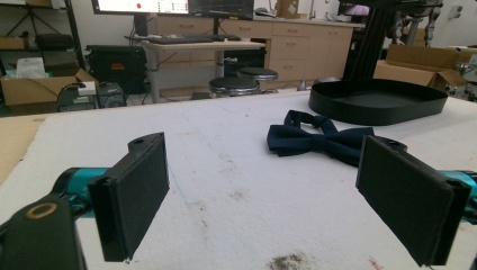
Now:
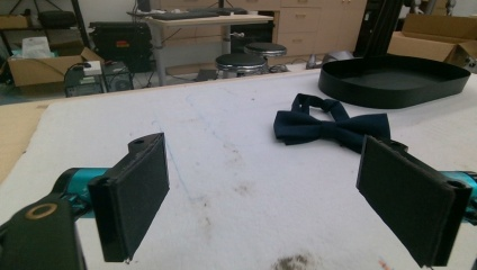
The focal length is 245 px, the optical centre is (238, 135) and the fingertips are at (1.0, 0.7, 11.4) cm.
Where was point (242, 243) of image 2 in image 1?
[238, 244]
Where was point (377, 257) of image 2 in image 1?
[367, 256]
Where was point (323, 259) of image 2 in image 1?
[316, 258]
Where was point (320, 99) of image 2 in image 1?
[310, 116]
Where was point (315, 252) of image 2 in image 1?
[308, 252]
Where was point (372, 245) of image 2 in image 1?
[363, 246]
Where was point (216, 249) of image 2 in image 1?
[213, 249]
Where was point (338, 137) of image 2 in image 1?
[328, 150]
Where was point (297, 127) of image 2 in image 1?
[289, 139]
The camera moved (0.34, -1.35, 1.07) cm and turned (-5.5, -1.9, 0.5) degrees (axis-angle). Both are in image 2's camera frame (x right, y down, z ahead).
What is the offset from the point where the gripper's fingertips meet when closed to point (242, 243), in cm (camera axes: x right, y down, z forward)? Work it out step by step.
Same point in image 1: (238, 244)
Lens distortion: small
With the camera's turn undone = (238, 244) rotated by (5.5, 1.9, -0.5) degrees = (247, 217)
Shift in y = 217 − 243 = -26 px
Pixels from centre = 217 − 135 = 82 px
Depth = (focal length × move down − pixels from centre × move ahead) / shift = (245 × (-1.35) − 82 × 1.07) / (-26) = (-330.75 − 87.74) / (-26) = -418.49 / (-26) = 16.1 cm
Right of the camera = (x − centre x) × depth / focal length = (242 − 238) × 16.1 / 245 = 0.3 cm
Down from the camera = (y − centre y) × depth / focal length = (243 − 135) × 16.1 / 245 = 7.1 cm
From the fingertips = (right, down, depth) − fingertips = (0.3, 7.1, 16.1) − (1.0, 0.7, 11.4) = (-0.7, 6.4, 4.7) cm
Between the fingers? no
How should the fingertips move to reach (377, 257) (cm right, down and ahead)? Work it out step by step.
Same point in image 1: (367, 256)
Lens distortion: small
With the camera's turn undone = (367, 256) rotated by (5.5, 1.9, -0.5) degrees = (373, 229)
Shift in y = 229 − 257 = -28 px
Pixels from centre = 229 − 135 = 94 px
Depth = (focal length × move down − pixels from centre × move ahead) / shift = (245 × (-1.35) − 94 × 1.07) / (-28) = (-330.75 − 100.58) / (-28) = -431.33 / (-28) = 15.4 cm
Right of the camera = (x − centre x) × depth / focal length = (377 − 238) × 15.4 / 245 = 8.7 cm
Down from the camera = (y − centre y) × depth / focal length = (257 − 135) × 15.4 / 245 = 7.7 cm
From the fingertips = (right, down, depth) − fingertips = (8.7, 7.7, 15.4) − (1.0, 0.7, 11.4) = (7.7, 7.0, 4.0) cm
Between the fingers? no
